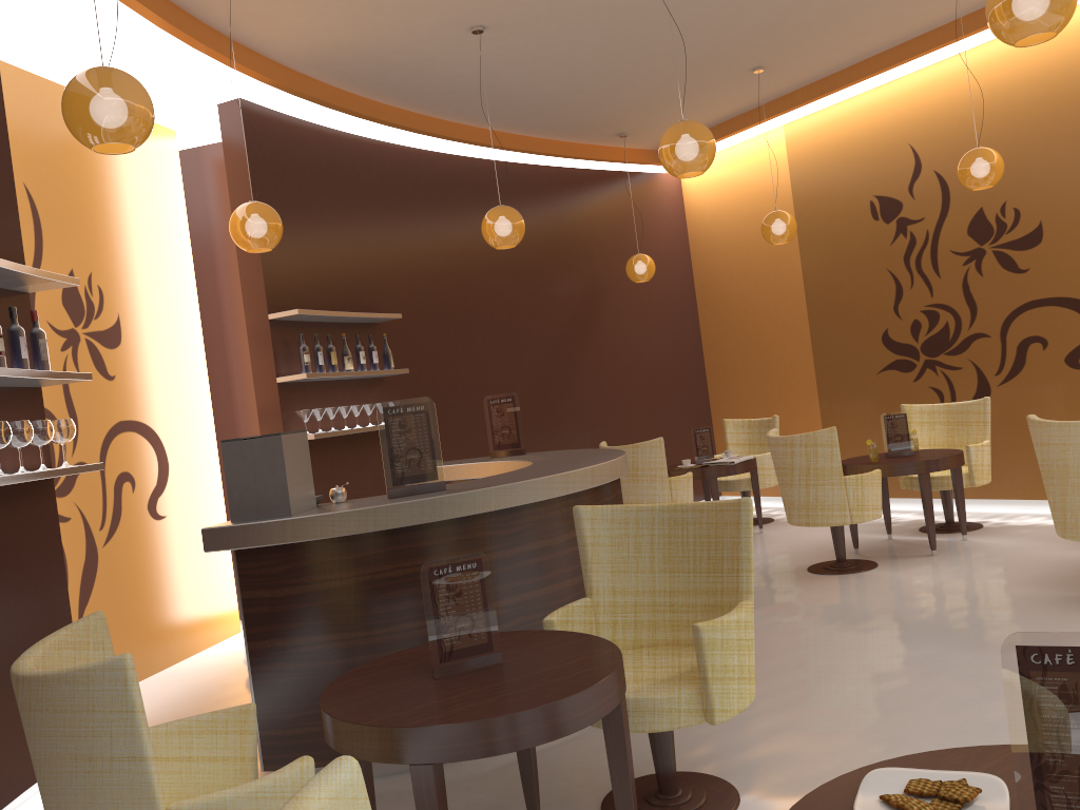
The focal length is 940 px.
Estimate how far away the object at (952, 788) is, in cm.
156.3
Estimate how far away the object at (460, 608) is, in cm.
271.9
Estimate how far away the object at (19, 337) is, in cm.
403.2
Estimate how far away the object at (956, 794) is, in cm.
152.7
